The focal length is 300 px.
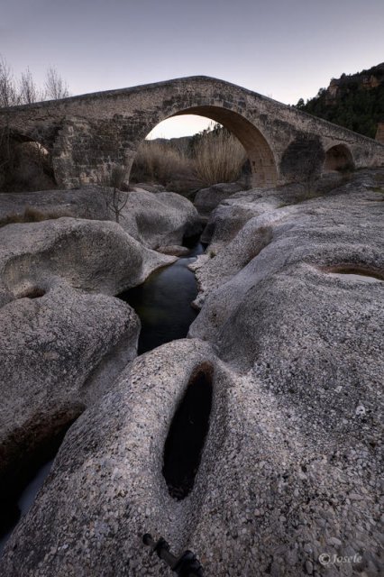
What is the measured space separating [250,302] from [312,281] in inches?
26.6

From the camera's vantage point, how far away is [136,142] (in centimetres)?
981

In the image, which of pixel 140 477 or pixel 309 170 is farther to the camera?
pixel 309 170

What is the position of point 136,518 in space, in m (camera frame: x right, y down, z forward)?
(-0.28, 1.16, 1.50)

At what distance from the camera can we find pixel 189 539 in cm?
142

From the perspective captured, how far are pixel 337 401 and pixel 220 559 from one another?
109 centimetres

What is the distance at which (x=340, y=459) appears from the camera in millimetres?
1546

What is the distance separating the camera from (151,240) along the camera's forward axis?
858cm

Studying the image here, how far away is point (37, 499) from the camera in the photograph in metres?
1.78

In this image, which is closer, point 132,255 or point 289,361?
point 289,361

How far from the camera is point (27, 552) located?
1523mm

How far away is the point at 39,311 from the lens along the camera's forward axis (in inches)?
137

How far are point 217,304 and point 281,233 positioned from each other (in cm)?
194

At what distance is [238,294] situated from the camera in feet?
13.5

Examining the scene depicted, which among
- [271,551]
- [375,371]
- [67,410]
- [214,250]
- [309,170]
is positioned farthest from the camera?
[309,170]

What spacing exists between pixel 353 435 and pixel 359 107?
37.8 m

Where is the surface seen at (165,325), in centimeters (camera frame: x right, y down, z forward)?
(-44, 62, 496)

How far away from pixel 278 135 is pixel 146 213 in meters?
8.02

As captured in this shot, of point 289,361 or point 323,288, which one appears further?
point 323,288

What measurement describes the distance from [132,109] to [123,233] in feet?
19.0

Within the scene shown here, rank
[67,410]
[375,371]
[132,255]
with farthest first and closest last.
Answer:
[132,255], [67,410], [375,371]

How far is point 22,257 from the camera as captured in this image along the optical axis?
4434 mm

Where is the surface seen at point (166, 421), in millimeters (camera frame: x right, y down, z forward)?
(-179, 927, 2076)
